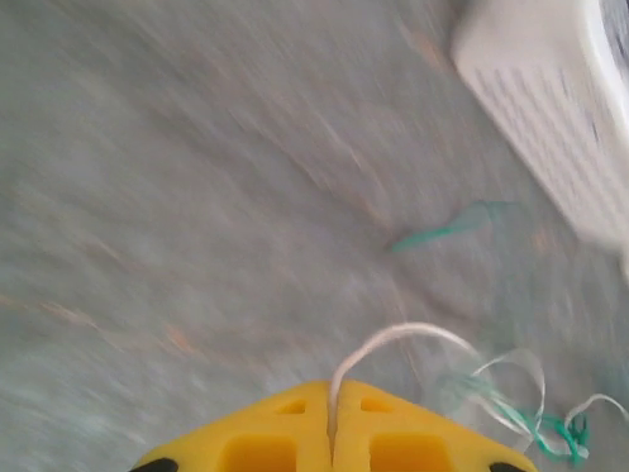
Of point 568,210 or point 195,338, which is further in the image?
point 568,210

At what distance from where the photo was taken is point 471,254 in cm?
31.5

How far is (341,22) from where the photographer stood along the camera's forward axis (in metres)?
0.25

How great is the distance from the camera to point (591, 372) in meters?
0.41

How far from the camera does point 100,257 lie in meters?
0.19

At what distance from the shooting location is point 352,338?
0.26 m

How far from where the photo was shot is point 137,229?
0.20 metres

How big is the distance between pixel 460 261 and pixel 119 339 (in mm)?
203

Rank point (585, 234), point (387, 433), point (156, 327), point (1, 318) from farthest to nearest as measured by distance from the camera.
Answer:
1. point (585, 234)
2. point (156, 327)
3. point (1, 318)
4. point (387, 433)

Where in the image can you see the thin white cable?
(406, 325)

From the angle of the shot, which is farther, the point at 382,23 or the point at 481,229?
the point at 481,229

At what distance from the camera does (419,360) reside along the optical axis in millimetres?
294

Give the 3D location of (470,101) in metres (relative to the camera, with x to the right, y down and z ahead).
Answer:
(0.097, -0.084, 0.306)

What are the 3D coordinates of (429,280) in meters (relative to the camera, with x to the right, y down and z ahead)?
(0.068, 0.026, 0.295)

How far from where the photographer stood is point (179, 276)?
0.21m

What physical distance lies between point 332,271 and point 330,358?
0.04 m

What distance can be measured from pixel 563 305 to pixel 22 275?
0.36m

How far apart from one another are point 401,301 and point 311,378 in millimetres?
69
